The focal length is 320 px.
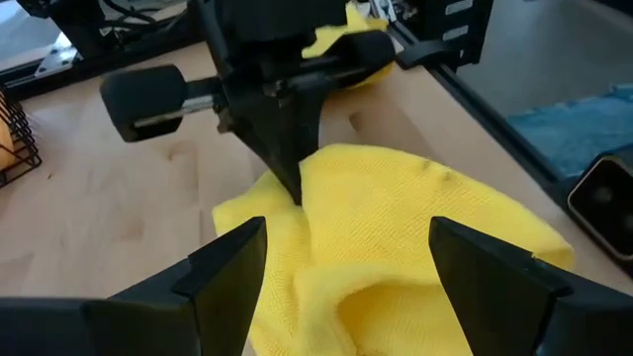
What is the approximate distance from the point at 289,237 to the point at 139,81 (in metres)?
0.117

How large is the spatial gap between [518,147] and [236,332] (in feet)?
0.773

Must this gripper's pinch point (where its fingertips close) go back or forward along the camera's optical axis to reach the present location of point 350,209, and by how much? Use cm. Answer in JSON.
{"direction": "forward", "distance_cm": 7.0}

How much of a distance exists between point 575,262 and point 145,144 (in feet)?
1.183

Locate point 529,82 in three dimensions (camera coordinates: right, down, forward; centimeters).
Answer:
(99.4, -46.6, 149.8)

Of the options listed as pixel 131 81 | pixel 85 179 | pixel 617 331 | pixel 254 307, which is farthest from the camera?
pixel 85 179

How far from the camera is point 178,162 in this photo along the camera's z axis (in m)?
0.296

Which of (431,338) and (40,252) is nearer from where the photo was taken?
(431,338)

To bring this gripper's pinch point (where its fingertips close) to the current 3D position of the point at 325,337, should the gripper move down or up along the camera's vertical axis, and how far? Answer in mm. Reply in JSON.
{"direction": "down", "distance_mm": 63}

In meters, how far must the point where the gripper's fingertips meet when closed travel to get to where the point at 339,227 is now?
0.067

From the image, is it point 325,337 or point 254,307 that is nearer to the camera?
point 254,307

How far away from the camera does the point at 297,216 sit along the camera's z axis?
200 millimetres

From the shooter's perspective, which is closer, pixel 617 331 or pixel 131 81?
pixel 617 331

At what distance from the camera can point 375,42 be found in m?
0.226

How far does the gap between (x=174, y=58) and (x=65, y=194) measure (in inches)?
9.06

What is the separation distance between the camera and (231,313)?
0.077 metres

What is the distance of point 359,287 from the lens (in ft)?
0.554

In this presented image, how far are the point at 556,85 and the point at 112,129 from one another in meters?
1.758

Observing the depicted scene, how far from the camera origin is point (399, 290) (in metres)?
0.172

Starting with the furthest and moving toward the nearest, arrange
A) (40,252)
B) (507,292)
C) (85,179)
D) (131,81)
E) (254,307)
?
(85,179)
(40,252)
(131,81)
(254,307)
(507,292)

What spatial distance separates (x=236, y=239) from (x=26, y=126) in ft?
1.404

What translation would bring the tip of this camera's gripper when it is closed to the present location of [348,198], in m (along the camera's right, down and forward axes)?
(0.007, -0.009, 0.074)

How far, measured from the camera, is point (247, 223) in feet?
0.322

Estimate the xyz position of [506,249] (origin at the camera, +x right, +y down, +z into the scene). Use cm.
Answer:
(4.6, 1.7, 7.7)

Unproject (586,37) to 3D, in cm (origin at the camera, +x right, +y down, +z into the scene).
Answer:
(137.0, -74.0, 162.7)

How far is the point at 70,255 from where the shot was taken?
250 millimetres

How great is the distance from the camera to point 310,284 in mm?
174
